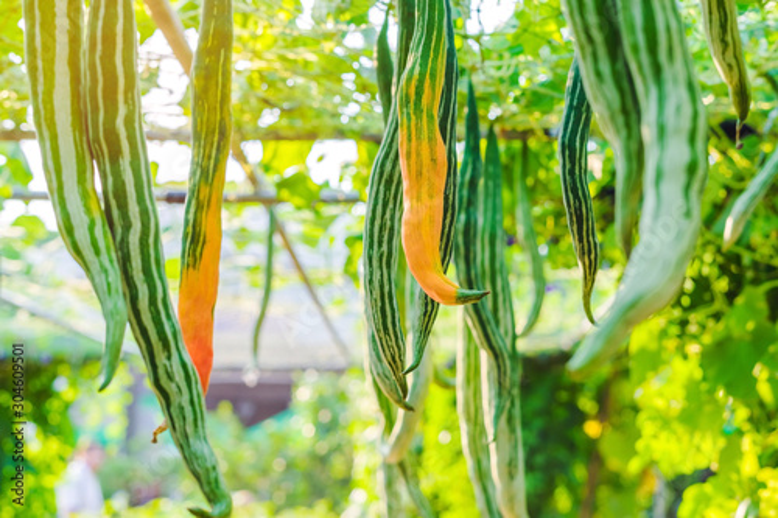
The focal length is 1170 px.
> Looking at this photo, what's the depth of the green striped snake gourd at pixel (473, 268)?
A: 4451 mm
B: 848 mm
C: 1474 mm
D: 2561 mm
C
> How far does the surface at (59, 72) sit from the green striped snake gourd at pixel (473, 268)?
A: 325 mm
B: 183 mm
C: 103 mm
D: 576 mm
D
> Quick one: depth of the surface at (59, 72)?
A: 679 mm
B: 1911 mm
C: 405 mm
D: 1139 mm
D
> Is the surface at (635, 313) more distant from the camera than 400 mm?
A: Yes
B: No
A
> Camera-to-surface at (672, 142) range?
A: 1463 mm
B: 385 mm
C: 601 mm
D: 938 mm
D
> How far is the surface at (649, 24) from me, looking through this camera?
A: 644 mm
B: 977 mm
B
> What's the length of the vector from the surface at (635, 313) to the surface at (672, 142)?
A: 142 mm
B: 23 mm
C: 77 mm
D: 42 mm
A
